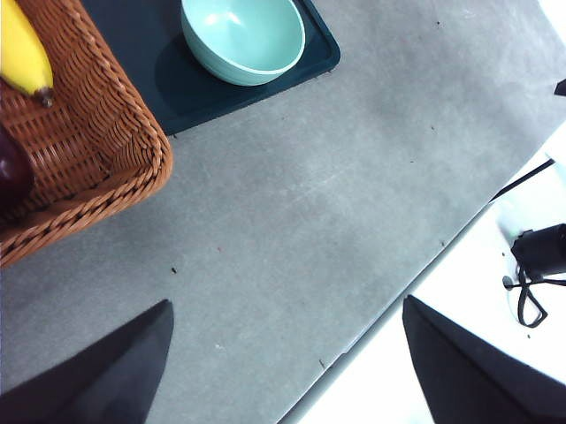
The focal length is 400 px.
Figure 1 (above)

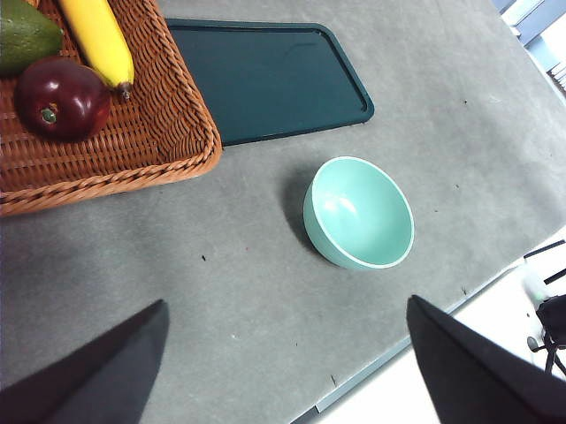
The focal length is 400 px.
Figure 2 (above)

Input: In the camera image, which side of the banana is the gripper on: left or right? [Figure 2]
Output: right
